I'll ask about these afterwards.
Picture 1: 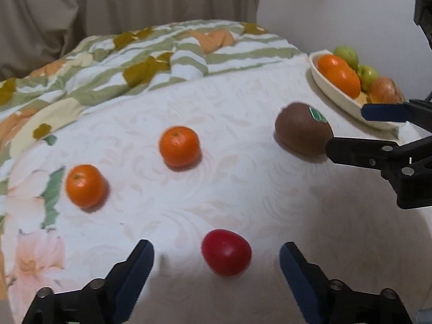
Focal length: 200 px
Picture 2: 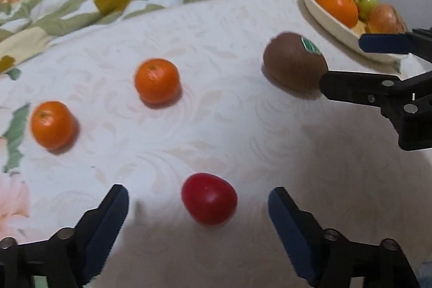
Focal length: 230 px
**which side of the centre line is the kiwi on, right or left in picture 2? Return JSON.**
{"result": "right"}

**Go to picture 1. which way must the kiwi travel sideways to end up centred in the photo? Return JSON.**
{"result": "left"}

